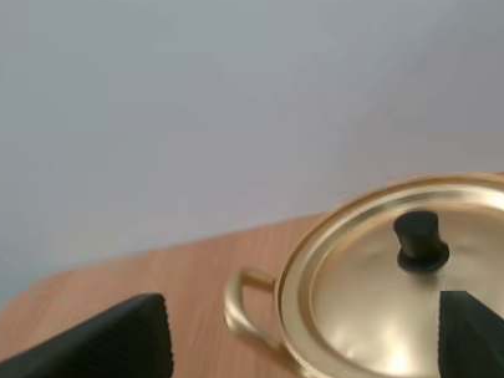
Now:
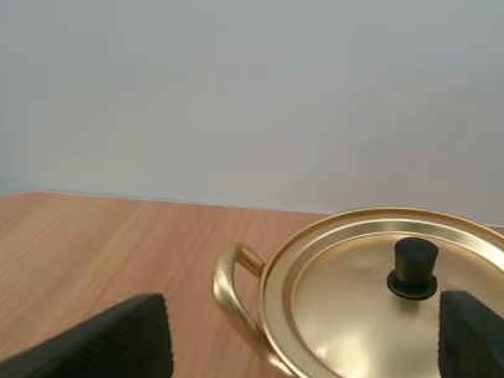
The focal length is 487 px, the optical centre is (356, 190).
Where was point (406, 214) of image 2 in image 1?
[403, 188]
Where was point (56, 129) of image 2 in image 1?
[54, 209]
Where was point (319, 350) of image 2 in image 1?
[348, 350]
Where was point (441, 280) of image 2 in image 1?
[452, 244]
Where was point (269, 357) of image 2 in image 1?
[301, 371]
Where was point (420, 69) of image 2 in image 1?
[378, 37]
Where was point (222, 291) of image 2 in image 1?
[234, 320]
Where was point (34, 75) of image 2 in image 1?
[15, 164]
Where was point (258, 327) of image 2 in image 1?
[280, 345]
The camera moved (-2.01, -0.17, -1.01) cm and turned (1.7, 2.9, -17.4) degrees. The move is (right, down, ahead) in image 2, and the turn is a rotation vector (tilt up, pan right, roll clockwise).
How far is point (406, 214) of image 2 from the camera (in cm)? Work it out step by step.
Same point in image 1: (403, 188)
Lens distortion: small
With the camera's turn undone = (403, 188) rotated by (-1.7, -2.9, 17.4) degrees = (375, 213)
Shift in x = 375 − 406 = -31 px
Pixels from centre = 375 − 356 = 19 px
Depth = (focal length × move right − pixels from centre × move ahead) / shift = (487 × (-2.01) − 19 × (-1.01)) / (-31) = (-978.87 − (-19.19)) / (-31) = -959.68 / (-31) = 31.0 cm
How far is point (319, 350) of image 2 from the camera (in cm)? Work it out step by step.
Same point in image 1: (348, 350)
Lens distortion: small
With the camera's turn undone = (348, 350) rotated by (-1.7, -2.9, 17.4) degrees = (273, 353)
Shift in x = 273 − 319 = -46 px
Pixels from centre = 273 − 356 = -83 px
Depth = (focal length × move right − pixels from centre × move ahead) / shift = (487 × (-2.01) − (-83) × (-1.01)) / (-46) = (-978.87 − 83.83) / (-46) = -1062.7 / (-46) = 23.1 cm
